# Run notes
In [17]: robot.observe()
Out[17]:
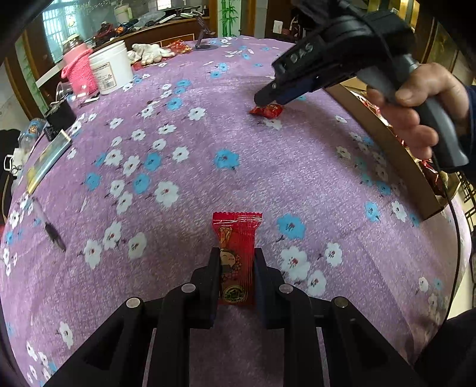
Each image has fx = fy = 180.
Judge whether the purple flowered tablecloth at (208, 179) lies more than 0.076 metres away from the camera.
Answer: yes
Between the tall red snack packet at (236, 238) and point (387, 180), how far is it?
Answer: 0.209 metres
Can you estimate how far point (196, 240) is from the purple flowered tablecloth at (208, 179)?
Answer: 0.057 metres
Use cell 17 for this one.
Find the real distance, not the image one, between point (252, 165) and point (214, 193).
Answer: 0.048 metres
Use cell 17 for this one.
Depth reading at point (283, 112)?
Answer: 0.217 metres
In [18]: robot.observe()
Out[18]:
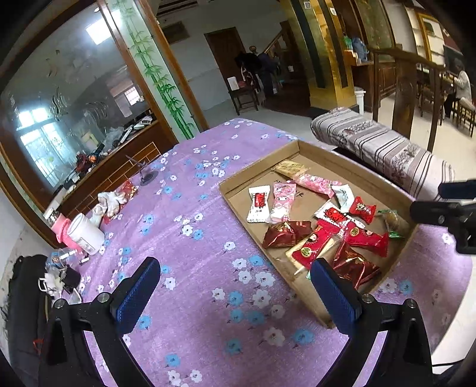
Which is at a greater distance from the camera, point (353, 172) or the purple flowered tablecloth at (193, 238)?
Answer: the purple flowered tablecloth at (193, 238)
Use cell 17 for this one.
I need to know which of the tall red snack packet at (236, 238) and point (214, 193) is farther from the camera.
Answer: point (214, 193)
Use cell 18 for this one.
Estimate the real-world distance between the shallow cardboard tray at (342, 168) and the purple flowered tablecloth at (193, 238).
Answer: 0.305 metres
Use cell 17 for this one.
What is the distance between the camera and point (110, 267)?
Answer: 0.119 metres
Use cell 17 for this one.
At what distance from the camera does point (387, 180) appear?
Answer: 0.172 metres
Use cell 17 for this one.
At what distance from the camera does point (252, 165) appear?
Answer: 0.171 metres
